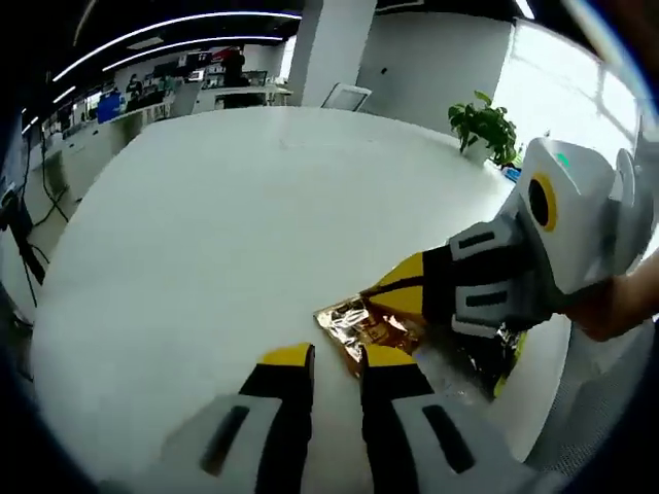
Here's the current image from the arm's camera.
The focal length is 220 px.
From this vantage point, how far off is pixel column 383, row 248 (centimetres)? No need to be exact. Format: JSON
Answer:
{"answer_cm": 22}
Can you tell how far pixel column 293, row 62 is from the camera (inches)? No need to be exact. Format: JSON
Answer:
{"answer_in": 83}
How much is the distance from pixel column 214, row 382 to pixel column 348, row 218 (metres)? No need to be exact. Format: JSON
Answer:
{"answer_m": 0.21}
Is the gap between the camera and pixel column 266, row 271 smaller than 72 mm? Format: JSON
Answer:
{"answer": false}
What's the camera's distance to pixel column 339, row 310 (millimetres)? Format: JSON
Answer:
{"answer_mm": 158}
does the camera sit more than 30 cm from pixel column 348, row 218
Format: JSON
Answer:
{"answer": false}
